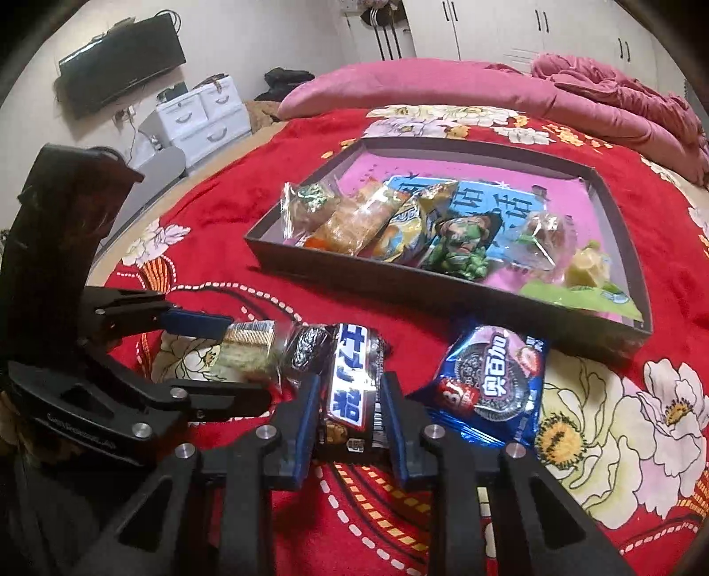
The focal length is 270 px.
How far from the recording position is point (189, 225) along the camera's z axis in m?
0.350

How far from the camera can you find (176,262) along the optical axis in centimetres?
27.2

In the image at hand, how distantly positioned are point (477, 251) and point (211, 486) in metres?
0.164

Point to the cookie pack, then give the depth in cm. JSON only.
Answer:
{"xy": [492, 390], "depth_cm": 10.8}

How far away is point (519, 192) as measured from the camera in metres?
0.219

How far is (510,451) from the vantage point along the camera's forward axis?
0.064 metres

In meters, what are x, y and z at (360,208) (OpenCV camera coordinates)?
(0.007, -0.080, 0.204)

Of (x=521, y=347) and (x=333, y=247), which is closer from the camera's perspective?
(x=521, y=347)

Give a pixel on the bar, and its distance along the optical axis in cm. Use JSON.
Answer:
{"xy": [355, 377], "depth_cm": 12.8}

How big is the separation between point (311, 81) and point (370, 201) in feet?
2.751

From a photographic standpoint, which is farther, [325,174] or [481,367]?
[325,174]

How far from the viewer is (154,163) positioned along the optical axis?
2.972ft

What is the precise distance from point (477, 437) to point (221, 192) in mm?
461

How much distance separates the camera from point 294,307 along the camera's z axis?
191mm

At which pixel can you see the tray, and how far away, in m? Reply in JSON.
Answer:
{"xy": [443, 284], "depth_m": 0.141}

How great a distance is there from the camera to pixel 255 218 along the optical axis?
306 mm

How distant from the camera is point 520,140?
0.873ft

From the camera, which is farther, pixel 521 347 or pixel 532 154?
pixel 532 154

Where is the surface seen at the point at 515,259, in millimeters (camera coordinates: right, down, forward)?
(111, -34, 158)

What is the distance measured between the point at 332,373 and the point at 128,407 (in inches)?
3.70
